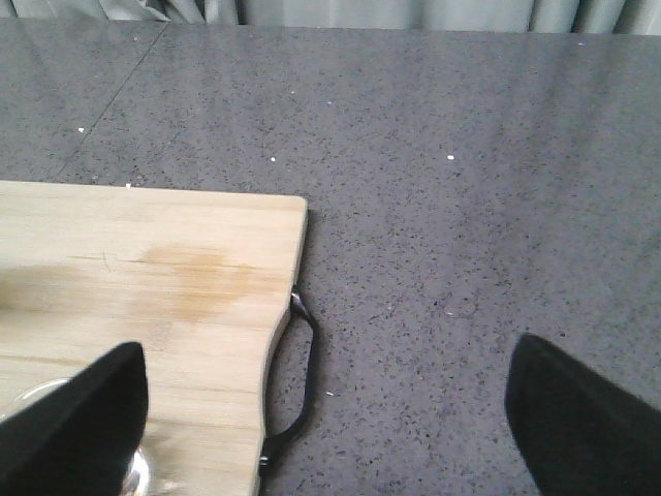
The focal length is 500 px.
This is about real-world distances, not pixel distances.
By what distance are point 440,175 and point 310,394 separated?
0.732ft

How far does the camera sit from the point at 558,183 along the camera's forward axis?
1.351ft

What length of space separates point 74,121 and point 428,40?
386 mm

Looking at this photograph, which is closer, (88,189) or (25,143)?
(88,189)

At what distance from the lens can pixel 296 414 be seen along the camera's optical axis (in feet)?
0.914

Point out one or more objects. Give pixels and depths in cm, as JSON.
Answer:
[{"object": "black handle", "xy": [313, 360], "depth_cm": 29.6}]

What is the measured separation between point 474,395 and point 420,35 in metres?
0.448

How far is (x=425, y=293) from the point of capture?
1.104ft

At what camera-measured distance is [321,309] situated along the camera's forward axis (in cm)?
32.9

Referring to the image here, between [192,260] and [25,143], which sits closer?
[192,260]

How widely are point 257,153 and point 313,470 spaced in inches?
10.78

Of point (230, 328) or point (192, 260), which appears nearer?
point (230, 328)

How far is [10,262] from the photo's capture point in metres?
0.337

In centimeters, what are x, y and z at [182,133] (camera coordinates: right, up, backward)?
(-14.0, 9.5, -46.7)

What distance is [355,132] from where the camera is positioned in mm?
466

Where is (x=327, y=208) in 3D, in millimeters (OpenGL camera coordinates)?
(-5, 23, -396)

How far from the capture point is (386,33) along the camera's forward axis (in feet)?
1.966

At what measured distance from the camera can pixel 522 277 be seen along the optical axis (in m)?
0.345
